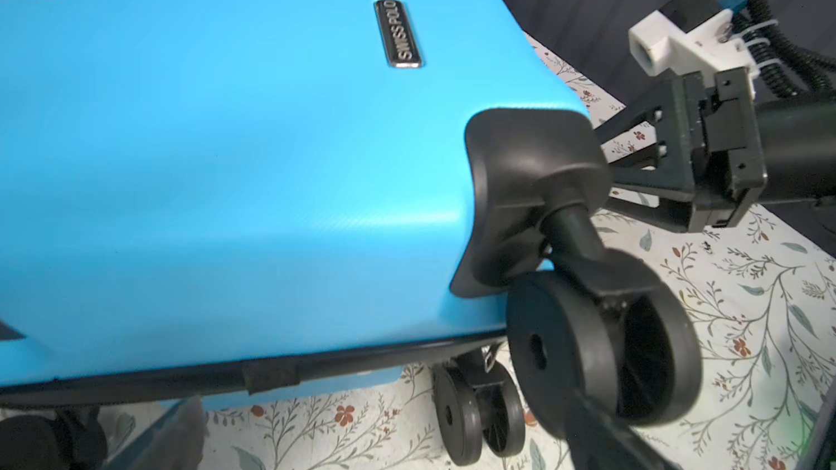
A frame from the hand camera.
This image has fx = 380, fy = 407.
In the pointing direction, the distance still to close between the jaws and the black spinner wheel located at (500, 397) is 10.4 cm.
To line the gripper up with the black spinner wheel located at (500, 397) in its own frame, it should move 7.8 cm to the right and 12.8 cm down.
